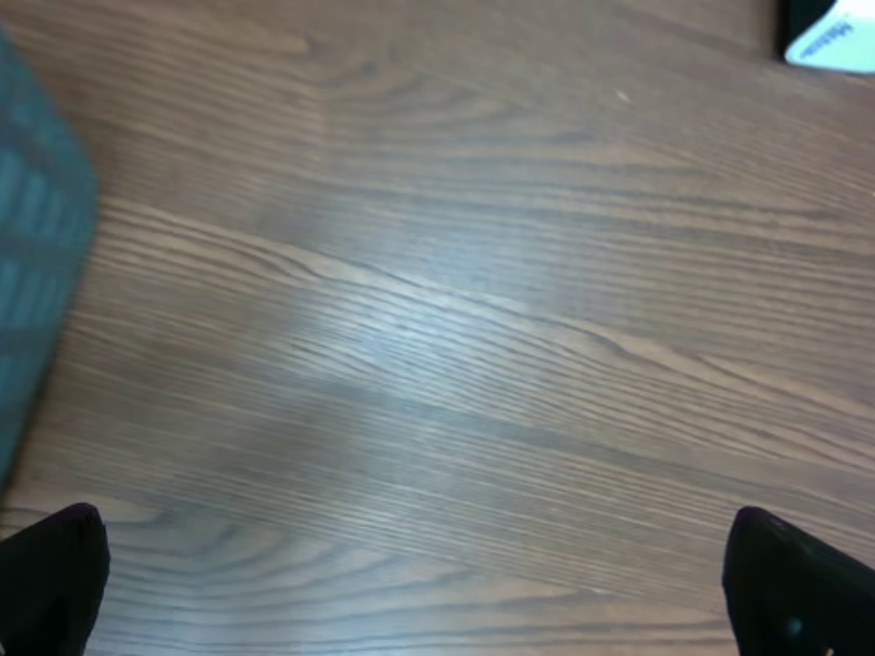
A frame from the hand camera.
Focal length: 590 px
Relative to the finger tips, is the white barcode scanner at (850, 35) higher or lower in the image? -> higher
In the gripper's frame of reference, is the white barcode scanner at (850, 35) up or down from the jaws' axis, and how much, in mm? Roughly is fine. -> 76 mm up
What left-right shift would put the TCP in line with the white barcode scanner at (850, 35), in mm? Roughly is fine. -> 277 mm to the right
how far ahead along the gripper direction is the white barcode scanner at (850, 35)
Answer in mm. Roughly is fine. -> around 342 mm
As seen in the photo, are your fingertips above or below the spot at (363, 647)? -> above
